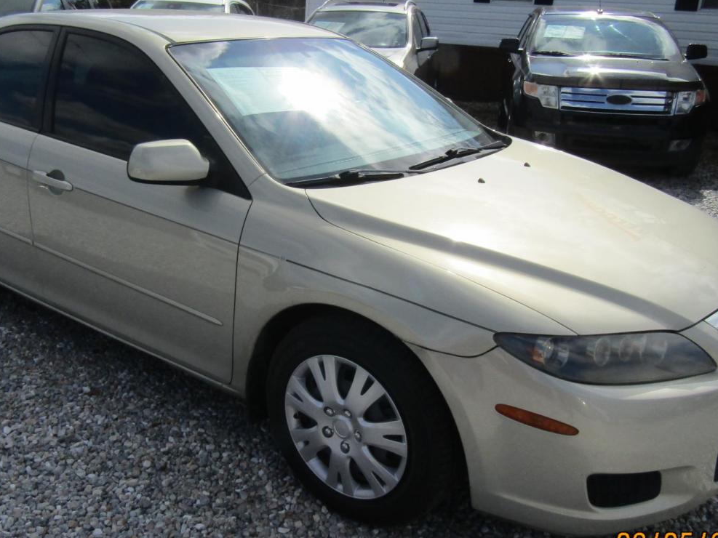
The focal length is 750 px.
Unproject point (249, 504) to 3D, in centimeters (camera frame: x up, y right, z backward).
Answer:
(-84, -39, -267)

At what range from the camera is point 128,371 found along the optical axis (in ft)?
11.5

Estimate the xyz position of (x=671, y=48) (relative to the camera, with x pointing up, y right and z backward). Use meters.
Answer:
(2.47, 3.49, -8.61)

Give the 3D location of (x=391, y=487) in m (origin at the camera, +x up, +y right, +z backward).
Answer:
(-0.70, 0.10, -2.44)

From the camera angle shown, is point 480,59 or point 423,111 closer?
point 423,111

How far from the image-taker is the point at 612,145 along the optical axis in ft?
24.6

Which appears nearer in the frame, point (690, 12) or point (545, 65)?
point (545, 65)

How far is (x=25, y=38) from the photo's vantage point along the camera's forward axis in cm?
351

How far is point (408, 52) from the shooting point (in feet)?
30.3

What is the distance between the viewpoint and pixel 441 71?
1469cm

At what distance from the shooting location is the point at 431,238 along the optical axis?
2399 mm

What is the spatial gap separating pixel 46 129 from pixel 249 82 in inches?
39.1

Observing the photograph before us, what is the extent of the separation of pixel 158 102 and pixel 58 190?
2.08ft

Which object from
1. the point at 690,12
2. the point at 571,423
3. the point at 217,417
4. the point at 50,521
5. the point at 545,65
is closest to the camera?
the point at 571,423

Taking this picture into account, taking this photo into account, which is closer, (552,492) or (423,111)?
(552,492)

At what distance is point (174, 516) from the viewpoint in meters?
2.59

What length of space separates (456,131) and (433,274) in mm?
1410

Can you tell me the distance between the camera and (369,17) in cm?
1008

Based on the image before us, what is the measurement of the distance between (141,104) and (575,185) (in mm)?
1785

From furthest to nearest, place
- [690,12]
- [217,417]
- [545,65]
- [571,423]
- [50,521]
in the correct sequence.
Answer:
[690,12], [545,65], [217,417], [50,521], [571,423]

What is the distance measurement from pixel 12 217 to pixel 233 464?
1.59 m

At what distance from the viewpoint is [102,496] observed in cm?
267

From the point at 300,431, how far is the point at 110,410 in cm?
103
